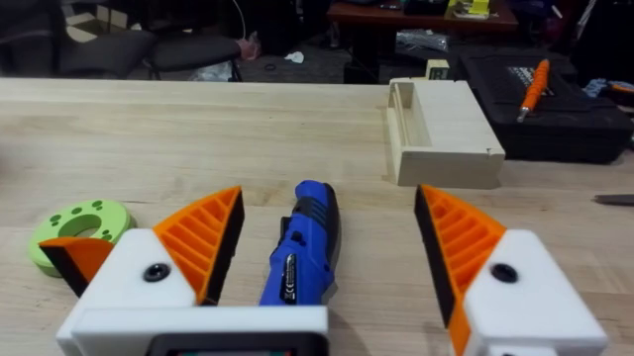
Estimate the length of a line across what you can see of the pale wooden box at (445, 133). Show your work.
Real size: about 14.5 cm
Endpoints: (386, 131), (494, 135)
Apparent size = sqrt((494 - 386)^2 + (135 - 131)^2) = 108 px
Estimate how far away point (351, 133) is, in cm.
52.2
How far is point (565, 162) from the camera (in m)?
0.466
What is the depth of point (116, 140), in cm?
51.1
